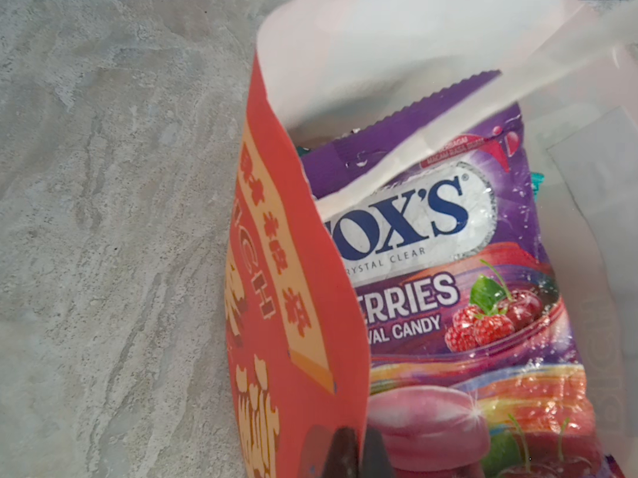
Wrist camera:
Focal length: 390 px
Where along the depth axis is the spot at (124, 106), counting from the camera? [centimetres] Its depth is about 37.2 centimetres.
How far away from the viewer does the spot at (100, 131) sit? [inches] 14.2 inches, roughly.
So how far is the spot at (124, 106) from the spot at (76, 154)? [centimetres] Close to 5.7 centimetres.
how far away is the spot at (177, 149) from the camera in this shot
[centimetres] Roughly 37.2 centimetres from the viewpoint.
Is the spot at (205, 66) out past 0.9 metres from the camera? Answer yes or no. no
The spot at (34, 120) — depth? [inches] Roughly 13.9 inches.
